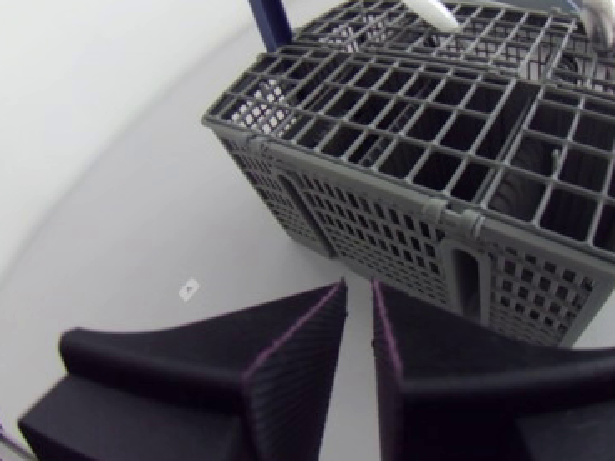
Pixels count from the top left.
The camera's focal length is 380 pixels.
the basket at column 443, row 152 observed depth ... 12 centimetres
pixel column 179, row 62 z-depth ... 58 centimetres
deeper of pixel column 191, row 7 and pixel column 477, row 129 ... pixel column 191, row 7
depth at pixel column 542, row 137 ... 11 centimetres
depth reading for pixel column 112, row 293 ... 34 centimetres
